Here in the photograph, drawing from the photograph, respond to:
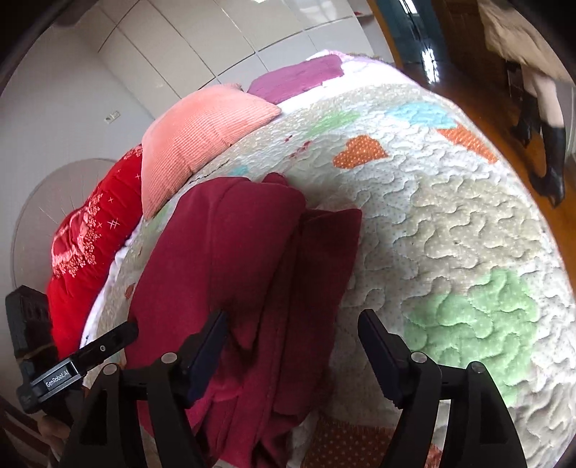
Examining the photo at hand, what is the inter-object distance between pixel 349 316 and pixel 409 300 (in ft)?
0.133

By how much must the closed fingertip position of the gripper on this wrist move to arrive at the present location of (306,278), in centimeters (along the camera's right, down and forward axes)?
(1.0, -2.0, 2.2)

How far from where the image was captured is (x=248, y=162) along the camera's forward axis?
0.340 m

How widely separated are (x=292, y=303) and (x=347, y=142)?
0.197m

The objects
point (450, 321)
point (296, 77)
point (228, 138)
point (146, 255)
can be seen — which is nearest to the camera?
point (450, 321)

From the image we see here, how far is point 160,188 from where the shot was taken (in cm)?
43.5

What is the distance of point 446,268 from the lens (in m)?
0.118

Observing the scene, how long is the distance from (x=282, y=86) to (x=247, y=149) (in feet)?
1.129

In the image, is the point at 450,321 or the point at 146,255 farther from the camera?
the point at 146,255

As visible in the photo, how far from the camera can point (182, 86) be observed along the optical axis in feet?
4.647

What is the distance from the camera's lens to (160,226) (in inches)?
15.89

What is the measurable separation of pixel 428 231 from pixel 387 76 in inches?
17.94

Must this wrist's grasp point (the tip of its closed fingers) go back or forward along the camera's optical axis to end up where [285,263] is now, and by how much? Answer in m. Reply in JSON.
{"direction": "forward", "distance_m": 0.021}

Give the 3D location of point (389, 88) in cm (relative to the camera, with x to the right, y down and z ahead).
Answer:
(17.6, -29.4, 28.2)

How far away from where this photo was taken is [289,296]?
0.476 ft

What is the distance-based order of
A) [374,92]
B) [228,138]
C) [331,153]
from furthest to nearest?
[228,138], [374,92], [331,153]

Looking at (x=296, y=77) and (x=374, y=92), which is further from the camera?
(x=296, y=77)

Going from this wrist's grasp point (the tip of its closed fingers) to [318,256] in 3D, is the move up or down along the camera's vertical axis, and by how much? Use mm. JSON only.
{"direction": "up", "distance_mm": 35}

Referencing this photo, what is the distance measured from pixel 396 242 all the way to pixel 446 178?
0.268 ft

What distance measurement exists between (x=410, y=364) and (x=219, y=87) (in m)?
0.660

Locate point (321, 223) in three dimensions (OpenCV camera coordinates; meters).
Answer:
(0.024, -0.023, 0.167)

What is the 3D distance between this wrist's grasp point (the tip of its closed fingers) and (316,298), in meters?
0.023

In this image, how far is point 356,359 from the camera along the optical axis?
0.120m

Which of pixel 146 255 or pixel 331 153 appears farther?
pixel 146 255

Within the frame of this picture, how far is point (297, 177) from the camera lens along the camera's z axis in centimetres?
24.3

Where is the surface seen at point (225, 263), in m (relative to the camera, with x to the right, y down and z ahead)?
(-0.045, 0.006, 0.149)

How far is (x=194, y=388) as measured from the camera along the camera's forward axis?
0.215 feet
